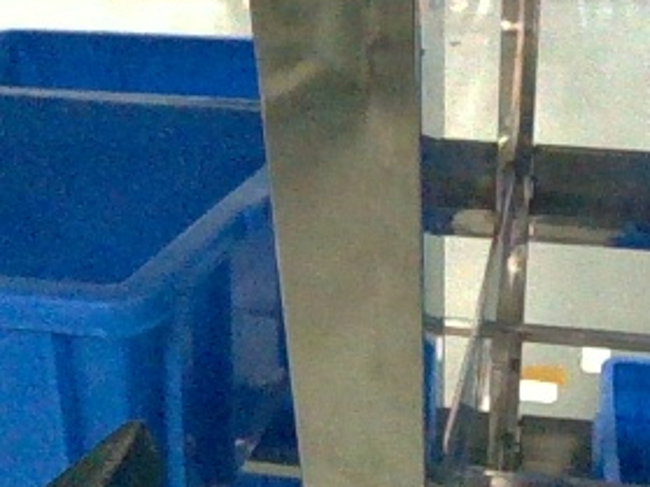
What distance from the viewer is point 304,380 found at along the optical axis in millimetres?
256

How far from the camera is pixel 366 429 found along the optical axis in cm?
26.1

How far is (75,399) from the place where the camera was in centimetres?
40.4

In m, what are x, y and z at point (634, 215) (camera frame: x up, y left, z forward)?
(0.030, -0.338, 0.996)

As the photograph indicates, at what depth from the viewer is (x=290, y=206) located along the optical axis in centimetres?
22.8

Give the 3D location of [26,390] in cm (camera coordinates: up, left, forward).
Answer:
(-5.9, 11.8, 40.2)

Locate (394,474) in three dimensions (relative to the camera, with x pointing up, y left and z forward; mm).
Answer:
(-65, -20, 268)

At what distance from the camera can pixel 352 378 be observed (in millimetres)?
252

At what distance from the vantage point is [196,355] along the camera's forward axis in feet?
1.471

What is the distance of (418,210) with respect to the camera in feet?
0.723

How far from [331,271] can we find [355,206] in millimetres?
20

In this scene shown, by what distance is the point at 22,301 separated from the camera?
1.241ft

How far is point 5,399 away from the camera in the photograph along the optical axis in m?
0.408
